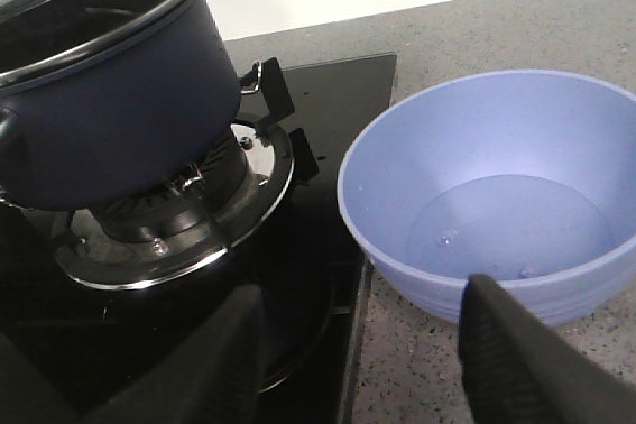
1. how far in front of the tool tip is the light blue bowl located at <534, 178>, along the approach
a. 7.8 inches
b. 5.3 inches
a.
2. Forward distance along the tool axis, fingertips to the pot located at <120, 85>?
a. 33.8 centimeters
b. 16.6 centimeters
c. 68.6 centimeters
b.
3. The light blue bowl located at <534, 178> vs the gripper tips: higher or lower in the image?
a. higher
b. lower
a.
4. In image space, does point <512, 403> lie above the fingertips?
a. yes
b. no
b.
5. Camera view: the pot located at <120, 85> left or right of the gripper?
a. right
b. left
b.
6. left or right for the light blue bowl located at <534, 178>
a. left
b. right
b.
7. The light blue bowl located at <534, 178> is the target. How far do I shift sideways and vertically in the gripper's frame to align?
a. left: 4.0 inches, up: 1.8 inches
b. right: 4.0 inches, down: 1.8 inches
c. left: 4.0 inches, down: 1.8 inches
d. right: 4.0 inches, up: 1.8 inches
b.
